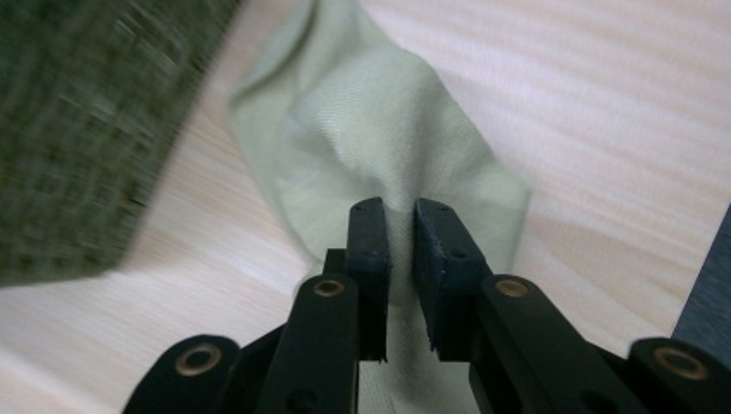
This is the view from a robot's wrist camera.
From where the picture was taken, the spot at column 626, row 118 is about 137mm away.
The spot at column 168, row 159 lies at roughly 153mm from the camera.
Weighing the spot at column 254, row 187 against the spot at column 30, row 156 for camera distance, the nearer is the spot at column 30, row 156.
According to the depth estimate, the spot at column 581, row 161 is 138mm from the camera.
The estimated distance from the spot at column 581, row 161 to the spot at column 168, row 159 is 162mm.
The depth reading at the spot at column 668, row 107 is 136mm.
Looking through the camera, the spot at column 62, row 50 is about 96mm away.
